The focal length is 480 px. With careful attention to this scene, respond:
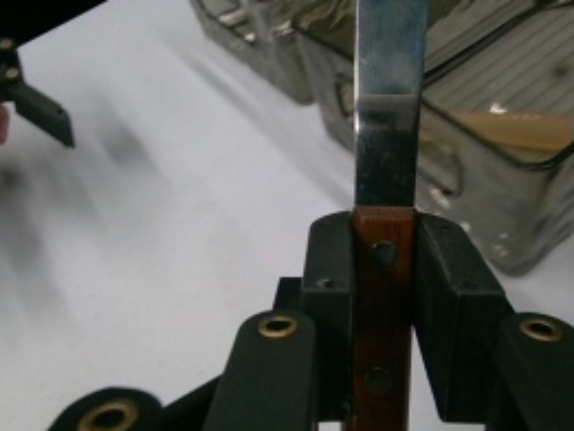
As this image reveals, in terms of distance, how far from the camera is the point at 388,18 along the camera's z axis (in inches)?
3.30

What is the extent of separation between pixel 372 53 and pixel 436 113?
0.10 metres

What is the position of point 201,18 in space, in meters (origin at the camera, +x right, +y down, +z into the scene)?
(-0.065, -0.152, 0.376)

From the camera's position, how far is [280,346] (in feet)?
0.21

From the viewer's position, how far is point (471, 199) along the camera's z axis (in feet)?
0.63

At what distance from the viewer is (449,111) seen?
0.28 metres

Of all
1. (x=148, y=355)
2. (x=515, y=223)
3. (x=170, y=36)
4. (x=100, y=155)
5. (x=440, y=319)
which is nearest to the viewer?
(x=440, y=319)

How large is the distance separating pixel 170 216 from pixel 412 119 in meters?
0.23

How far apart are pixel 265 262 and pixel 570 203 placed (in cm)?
14.6

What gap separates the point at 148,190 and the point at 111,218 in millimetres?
28

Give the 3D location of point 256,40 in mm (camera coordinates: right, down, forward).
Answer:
(-19, -111, 308)

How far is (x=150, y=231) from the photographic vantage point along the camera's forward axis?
289 mm

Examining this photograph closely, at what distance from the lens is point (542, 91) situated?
0.869 feet

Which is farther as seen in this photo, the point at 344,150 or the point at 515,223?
the point at 344,150

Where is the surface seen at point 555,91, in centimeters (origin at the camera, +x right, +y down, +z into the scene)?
(15.5, -7.2, 26.2)

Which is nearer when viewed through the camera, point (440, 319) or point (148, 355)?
point (440, 319)

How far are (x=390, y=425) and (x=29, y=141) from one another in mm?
374

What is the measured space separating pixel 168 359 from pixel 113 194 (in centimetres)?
12.9

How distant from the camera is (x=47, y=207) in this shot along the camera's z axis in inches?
12.92

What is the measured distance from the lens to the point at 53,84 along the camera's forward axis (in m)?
0.42

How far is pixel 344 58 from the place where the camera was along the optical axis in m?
0.21

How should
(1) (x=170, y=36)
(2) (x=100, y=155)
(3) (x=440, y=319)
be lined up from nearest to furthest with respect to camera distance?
(3) (x=440, y=319), (2) (x=100, y=155), (1) (x=170, y=36)
